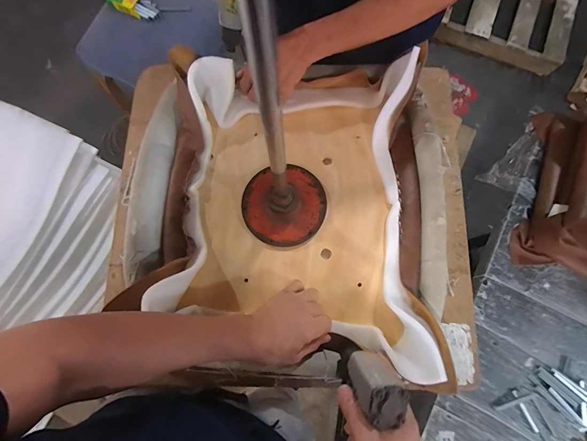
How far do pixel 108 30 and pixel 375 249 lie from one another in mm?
1252

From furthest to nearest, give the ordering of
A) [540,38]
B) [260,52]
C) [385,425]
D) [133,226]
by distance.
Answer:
[540,38] → [133,226] → [385,425] → [260,52]

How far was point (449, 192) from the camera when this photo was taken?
619 millimetres

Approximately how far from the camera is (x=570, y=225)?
2.452 ft

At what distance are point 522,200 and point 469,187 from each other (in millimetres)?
1009

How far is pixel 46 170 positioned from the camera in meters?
0.919

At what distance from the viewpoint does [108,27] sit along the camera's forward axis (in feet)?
3.795

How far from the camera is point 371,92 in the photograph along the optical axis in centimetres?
61.3

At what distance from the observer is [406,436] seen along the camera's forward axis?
14.51 inches

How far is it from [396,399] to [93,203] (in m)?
1.071

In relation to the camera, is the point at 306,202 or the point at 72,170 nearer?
the point at 306,202

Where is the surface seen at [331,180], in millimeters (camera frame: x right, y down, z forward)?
(69, -73, 582)

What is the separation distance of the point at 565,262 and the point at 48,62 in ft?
9.075

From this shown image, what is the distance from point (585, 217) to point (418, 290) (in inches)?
19.31

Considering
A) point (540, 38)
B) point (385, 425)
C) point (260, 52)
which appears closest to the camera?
point (260, 52)

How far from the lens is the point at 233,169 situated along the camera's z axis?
0.590 metres

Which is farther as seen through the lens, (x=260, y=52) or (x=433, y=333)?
(x=433, y=333)

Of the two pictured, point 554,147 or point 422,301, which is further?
point 554,147

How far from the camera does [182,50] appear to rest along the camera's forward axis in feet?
1.739

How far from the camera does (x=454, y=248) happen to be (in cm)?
59.8

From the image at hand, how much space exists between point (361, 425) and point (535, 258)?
0.773m

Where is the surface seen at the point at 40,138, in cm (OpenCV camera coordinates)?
(-73.6, -23.9, 93.8)

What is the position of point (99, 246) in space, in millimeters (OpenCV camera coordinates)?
(-714, 97, 1183)
